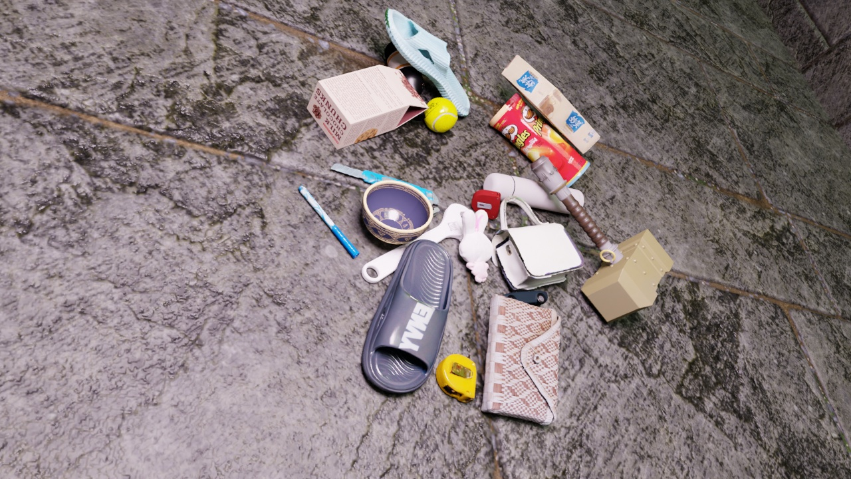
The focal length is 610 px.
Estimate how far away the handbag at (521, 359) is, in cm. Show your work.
Endpoints: (527, 303), (518, 418)
True size: about 17.8 cm
Size in the image = sqrt((527 - 518)^2 + (418 - 303)^2) = 115 px
Depth = focal length * true size / size in the image = 610 * 17.8 / 115 = 94.4 cm
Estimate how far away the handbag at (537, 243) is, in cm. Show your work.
Endpoints: (518, 197), (518, 289)
True size: about 16.7 cm
Size in the image = 289 - 197 = 92 px
Depth = focal length * true size / size in the image = 610 * 16.7 / 92 = 110.7 cm
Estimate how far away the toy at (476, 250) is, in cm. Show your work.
Endpoints: (479, 209), (479, 283)
True size: about 12.5 cm
Size in the image = 283 - 209 = 74 px
Depth = focal length * true size / size in the image = 610 * 12.5 / 74 = 103.0 cm
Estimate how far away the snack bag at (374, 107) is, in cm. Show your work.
Endpoints: (314, 119), (412, 86)
True size: about 18.4 cm
Size in the image = sqrt((412 - 314)^2 + (119 - 86)^2) = 103 px
Depth = focal length * true size / size in the image = 610 * 18.4 / 103 = 109.0 cm
